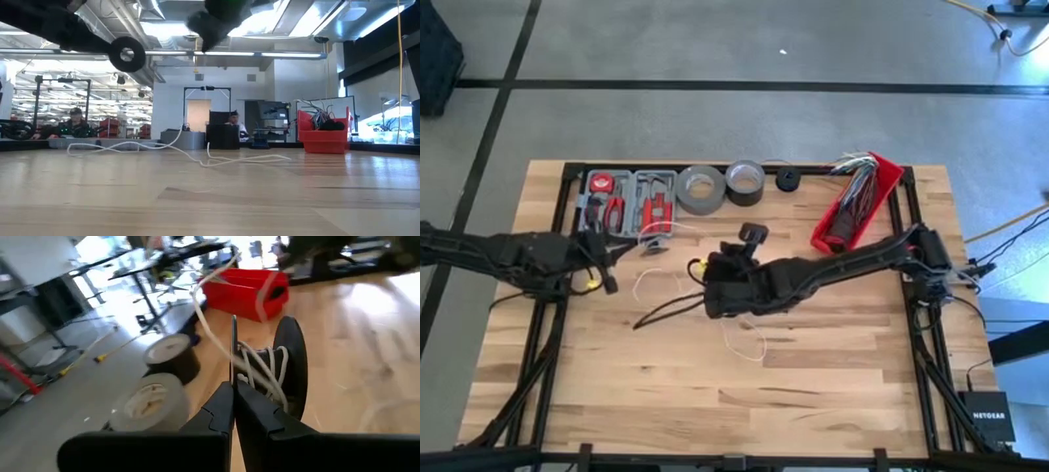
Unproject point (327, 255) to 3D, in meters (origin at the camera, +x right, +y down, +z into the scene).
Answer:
(0.330, -0.289, 0.602)

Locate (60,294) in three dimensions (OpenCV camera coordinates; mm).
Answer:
(-2704, -1108, 3741)

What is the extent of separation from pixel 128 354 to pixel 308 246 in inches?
100.35

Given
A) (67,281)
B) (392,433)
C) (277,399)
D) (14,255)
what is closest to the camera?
(277,399)

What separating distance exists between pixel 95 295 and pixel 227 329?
4312 millimetres

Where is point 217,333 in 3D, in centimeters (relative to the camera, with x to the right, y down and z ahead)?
(1.6, -6.3, 58.4)

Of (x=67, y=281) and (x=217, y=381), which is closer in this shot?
(x=217, y=381)

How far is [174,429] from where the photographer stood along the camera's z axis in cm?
34.9

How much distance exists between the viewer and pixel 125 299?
4.020 meters

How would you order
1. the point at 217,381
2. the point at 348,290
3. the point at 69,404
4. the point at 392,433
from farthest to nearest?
the point at 69,404 > the point at 348,290 > the point at 217,381 > the point at 392,433

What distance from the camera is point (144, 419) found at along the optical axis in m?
0.338

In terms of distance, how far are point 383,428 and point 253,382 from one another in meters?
0.251

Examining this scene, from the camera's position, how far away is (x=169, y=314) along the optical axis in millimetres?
3182

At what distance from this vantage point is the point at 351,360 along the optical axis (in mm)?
367

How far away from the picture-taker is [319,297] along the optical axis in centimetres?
56.8

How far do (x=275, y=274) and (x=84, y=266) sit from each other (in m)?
4.354

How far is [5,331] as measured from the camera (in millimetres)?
3335

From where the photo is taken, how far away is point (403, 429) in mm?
257

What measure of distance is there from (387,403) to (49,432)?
230.8 cm

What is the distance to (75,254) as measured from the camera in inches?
146.54

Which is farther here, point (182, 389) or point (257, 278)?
point (257, 278)

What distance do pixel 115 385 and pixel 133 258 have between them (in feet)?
4.951

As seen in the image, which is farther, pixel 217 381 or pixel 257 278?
pixel 257 278
